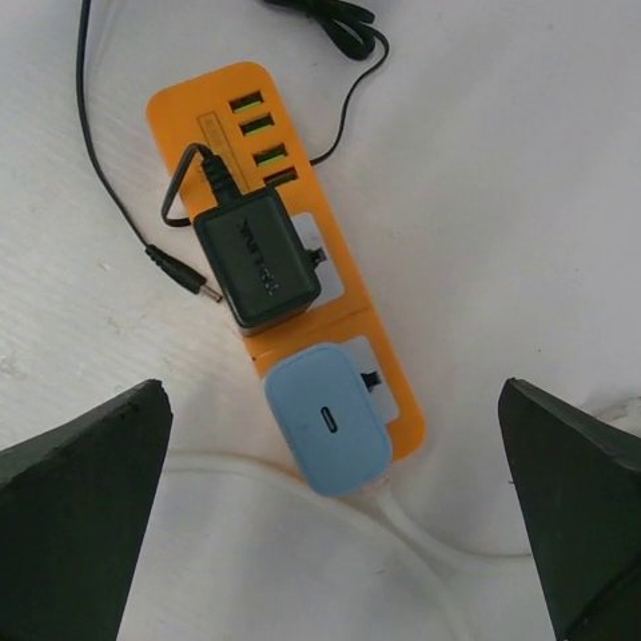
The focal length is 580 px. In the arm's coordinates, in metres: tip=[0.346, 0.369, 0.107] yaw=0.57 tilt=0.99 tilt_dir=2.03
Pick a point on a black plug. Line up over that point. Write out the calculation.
Black plug: at (257, 258)
Going straight down, the gripper lands at: (327, 393)
Offset right in the image ≈ -0.021 m
Offset up in the image ≈ 0.037 m
Image right, in the arm's axes = (cos(yaw), sin(yaw)) = (cos(0.57), sin(0.57)) = (0.842, 0.540)
Image up, in the arm's axes = (-sin(yaw), cos(yaw)) = (-0.540, 0.842)
Move = offset right × image right + offset up × image up = -0.021 × (0.842, 0.540) + 0.037 × (-0.540, 0.842) = (-0.038, 0.020) m
Goal = tip + move = (0.346, 0.369) + (-0.038, 0.020) = (0.308, 0.389) m
Distance to move = √((-0.038)² + 0.020²) = 0.043 m
Lined up before moving (within 0.02 m)? 0.043 ≥ 0.02, so no
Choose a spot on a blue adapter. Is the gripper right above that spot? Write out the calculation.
Blue adapter: at (327, 415)
Going straight down, the gripper lands at: (327, 393)
Offset right in the image ≈ 0.000 m
Offset up in the image ≈ -0.006 m
Image right, in the arm's axes = (cos(yaw), sin(yaw)) = (cos(0.57), sin(0.57)) = (0.842, 0.540)
Image up, in the arm's axes = (-sin(yaw), cos(yaw)) = (-0.540, 0.842)
Move = offset right × image right + offset up × image up = 0.000 × (0.842, 0.540) + (-0.006) × (-0.540, 0.842) = (0.003, -0.005) m
Goal = tip + move = (0.346, 0.369) + (0.003, -0.005) = (0.349, 0.364) m
Distance to move = √(0.003² + (-0.005)²) = 0.006 m
Lined up (within 0.02 m)? 0.006 < 0.02, so yes
